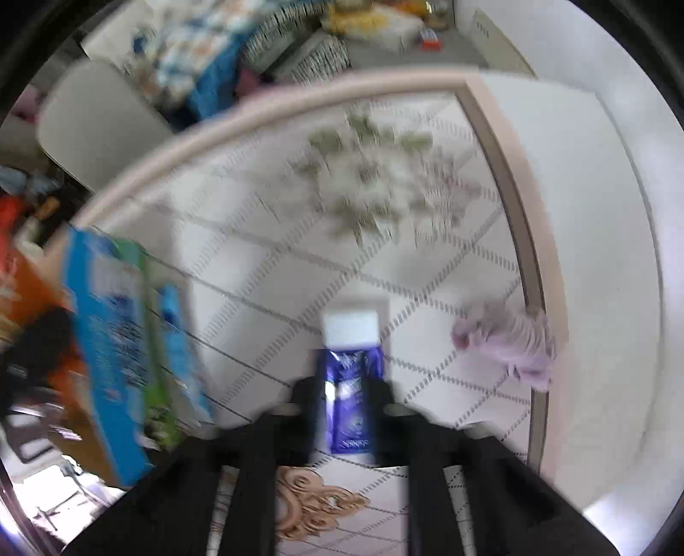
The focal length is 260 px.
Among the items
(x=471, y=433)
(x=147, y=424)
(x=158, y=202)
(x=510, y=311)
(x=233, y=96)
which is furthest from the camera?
(x=233, y=96)

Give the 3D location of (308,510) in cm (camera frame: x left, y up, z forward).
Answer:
(3.5, -25.2, 22.2)

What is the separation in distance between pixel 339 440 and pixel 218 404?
0.178m

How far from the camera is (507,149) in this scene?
0.643 ft

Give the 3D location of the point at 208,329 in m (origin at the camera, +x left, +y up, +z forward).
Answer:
(0.129, -0.040, 0.237)

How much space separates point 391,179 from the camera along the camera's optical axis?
8.42 inches

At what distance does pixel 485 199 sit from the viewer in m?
0.202

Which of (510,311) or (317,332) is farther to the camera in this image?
(317,332)

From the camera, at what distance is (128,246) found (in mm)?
218

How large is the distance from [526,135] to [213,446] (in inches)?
13.63

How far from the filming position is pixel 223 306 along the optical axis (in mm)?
235

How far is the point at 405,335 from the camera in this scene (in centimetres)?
21.1

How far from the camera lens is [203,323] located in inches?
9.36

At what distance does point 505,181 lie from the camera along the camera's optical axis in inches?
7.79

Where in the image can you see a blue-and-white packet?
(351,377)

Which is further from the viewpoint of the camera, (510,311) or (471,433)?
(510,311)

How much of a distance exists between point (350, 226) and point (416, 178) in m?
0.074

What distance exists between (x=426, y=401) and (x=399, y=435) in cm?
14.3
